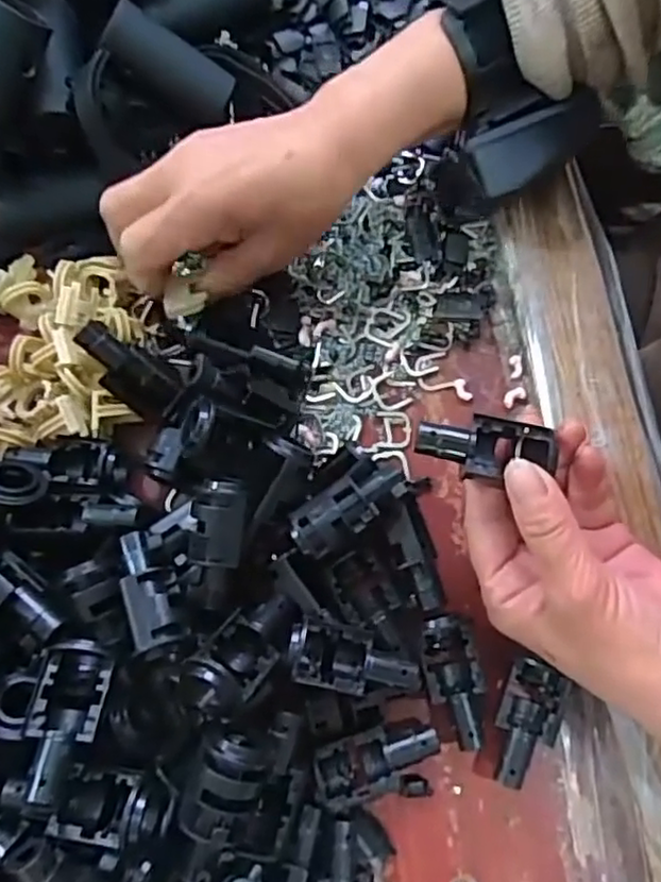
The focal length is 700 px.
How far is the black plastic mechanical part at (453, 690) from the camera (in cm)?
29.6
